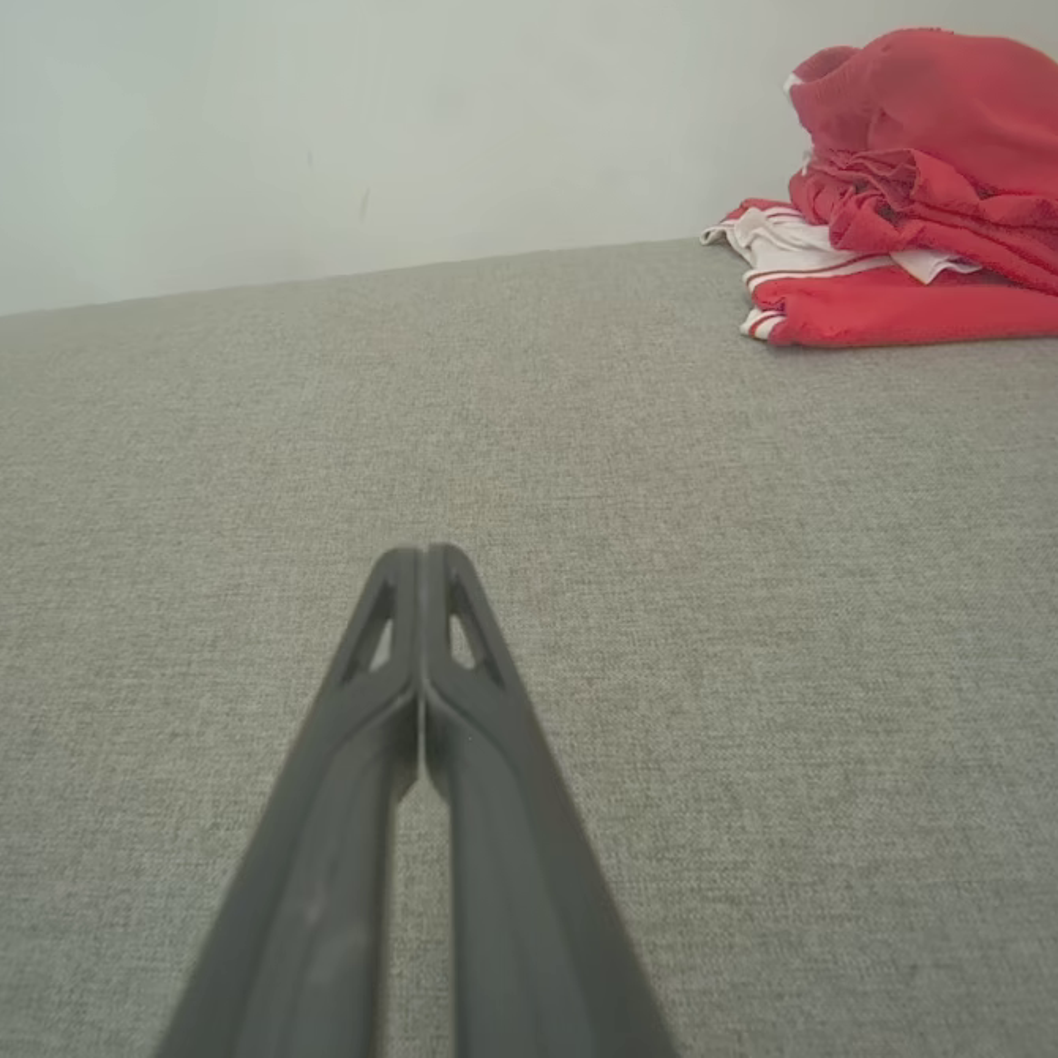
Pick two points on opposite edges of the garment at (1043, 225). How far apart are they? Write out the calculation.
Physical size ≈ 10.8 cm
Edges: (1041, 52), (1045, 337)
Size in the image = √((1045 − 1041)² + (337 − 52)²) = 285 px
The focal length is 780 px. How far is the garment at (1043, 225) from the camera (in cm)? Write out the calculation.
Depth = focal length × physical size / size in the image = 780 × 10.8 / 285 = 29.6 cm
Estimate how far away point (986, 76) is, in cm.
28.4
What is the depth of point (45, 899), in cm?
16.1
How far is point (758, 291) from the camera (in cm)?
31.5
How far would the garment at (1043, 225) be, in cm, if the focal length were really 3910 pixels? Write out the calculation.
Depth = focal length × physical size / size in the image = 3910 × 10.8 / 285 = 148.2 cm
